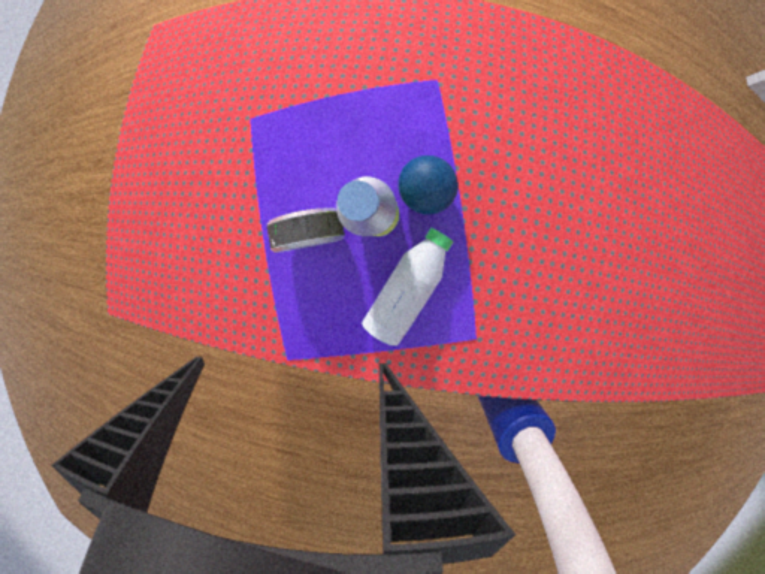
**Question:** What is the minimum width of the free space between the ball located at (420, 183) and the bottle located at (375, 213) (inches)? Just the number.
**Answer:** 0.3

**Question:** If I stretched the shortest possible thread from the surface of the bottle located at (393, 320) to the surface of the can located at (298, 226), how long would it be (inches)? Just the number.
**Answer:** 2.7

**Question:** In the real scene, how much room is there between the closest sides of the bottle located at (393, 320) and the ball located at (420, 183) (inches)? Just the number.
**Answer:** 0.6

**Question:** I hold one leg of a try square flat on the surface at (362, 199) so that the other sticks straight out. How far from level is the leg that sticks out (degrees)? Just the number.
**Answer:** 90

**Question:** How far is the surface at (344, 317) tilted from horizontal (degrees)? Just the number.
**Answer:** 0

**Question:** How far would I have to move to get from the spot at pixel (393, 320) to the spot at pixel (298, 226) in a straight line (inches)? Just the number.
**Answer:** 5.6

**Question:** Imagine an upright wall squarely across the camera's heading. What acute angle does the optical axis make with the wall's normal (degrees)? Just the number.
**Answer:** 80

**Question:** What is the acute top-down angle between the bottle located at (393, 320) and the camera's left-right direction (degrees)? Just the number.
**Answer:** 59

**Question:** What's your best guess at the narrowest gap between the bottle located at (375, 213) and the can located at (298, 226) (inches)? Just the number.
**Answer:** 0.4

